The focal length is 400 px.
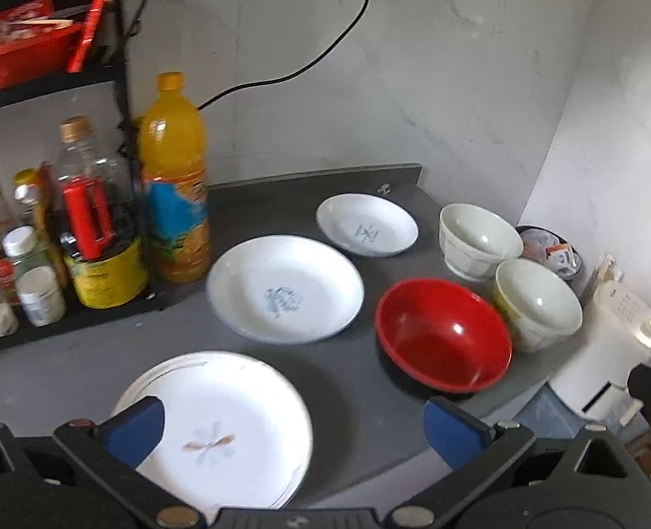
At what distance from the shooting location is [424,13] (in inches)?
25.24

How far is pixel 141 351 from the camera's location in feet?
1.492

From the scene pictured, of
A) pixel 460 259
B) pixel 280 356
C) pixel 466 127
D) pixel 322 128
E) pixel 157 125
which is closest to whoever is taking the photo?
pixel 157 125

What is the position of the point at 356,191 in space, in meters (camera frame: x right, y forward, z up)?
(0.066, 0.832, 0.153)

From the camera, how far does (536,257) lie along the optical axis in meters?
0.994

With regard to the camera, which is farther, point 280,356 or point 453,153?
point 453,153

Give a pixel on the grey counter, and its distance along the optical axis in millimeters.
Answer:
(47, 370), 403 millimeters

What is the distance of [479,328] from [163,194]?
1.417 ft

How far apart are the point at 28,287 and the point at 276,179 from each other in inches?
18.29

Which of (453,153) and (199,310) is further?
(453,153)

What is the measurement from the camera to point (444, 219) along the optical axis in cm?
67.3

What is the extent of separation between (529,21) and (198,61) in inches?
30.54

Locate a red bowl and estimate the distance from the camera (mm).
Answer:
(444, 334), 514 mm

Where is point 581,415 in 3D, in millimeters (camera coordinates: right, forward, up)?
(604, 743, -329)

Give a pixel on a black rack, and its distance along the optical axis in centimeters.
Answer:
[4,99], 27.7 centimeters

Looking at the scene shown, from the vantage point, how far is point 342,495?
420 millimetres

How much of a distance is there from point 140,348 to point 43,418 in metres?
0.156

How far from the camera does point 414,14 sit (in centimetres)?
63.6

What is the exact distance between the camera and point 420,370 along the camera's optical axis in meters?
0.471

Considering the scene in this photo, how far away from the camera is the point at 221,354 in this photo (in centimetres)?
43.1

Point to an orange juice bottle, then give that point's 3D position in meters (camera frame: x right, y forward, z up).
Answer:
[175, 183], at (-0.177, 0.449, 0.100)
